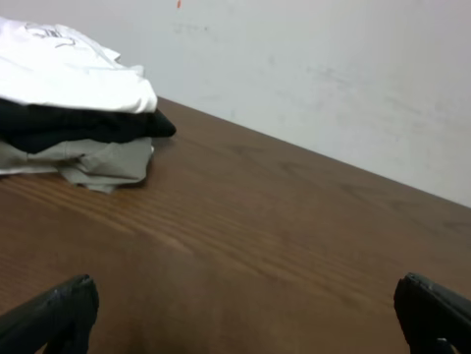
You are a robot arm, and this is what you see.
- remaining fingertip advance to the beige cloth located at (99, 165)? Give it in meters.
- 0.223 m
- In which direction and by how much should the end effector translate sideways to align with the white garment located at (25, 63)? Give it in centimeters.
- left by 20.9 cm
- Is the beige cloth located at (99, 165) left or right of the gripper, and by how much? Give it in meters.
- left by 0.151 m
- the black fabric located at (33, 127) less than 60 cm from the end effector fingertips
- yep
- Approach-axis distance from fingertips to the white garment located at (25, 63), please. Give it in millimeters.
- 240 mm
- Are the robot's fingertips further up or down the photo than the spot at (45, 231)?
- down
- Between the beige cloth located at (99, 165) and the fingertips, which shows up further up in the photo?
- the beige cloth located at (99, 165)
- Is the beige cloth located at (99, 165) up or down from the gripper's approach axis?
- down
